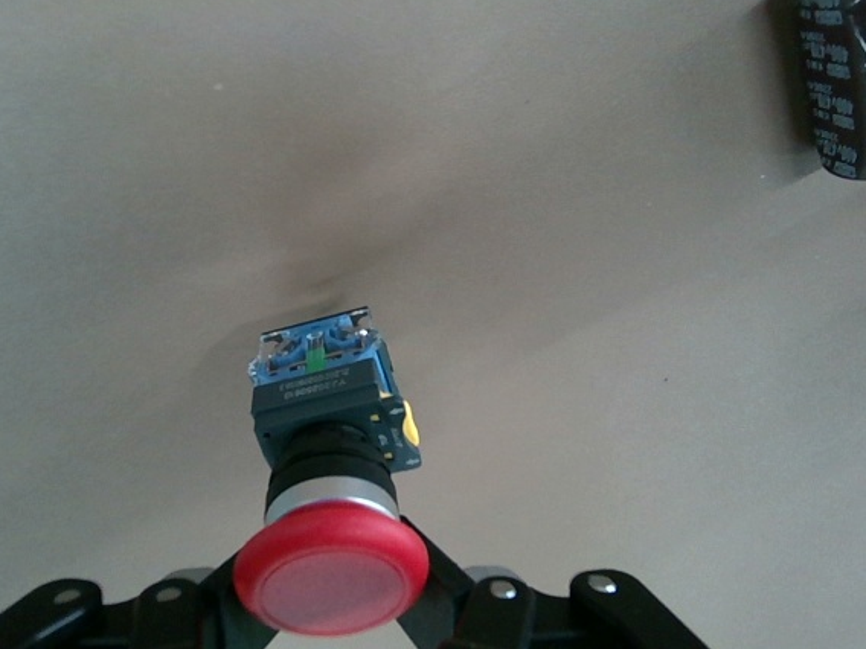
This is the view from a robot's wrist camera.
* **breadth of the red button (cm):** 3.7
